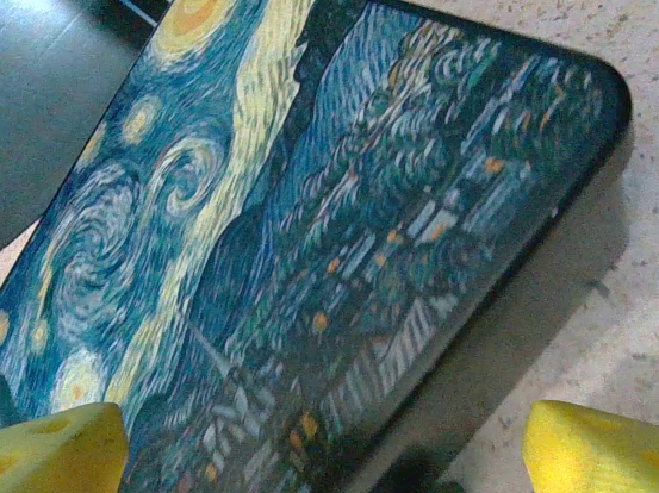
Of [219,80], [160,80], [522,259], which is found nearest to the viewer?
[522,259]

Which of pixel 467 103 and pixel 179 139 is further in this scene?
pixel 179 139

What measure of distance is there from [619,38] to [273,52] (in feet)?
0.41

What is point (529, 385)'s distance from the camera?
156 millimetres

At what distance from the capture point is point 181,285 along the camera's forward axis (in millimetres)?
137

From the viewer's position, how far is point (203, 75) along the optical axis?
16.0 centimetres

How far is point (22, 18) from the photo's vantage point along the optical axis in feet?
0.82

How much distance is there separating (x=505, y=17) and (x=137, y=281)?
0.18 meters

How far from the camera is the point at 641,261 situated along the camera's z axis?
14.9cm

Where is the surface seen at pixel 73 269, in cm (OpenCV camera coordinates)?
(-9.8, 0.9, 17.4)

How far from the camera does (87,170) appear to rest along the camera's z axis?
0.619 feet

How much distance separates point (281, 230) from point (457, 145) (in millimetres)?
48

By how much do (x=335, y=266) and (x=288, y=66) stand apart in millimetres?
65

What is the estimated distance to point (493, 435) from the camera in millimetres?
158

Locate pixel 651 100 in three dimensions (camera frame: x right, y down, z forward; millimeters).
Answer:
(108, -49, 159)

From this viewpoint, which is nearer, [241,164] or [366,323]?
[366,323]

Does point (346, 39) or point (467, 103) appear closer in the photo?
point (467, 103)

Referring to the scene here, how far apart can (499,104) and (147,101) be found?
134 millimetres

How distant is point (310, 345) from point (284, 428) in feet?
0.06

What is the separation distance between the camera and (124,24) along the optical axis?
0.27 metres

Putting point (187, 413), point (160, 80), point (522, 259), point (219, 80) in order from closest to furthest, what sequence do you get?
point (522, 259), point (187, 413), point (219, 80), point (160, 80)

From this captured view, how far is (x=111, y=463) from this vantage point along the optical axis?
87 millimetres

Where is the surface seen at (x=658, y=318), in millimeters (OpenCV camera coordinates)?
(100, 22, 143)
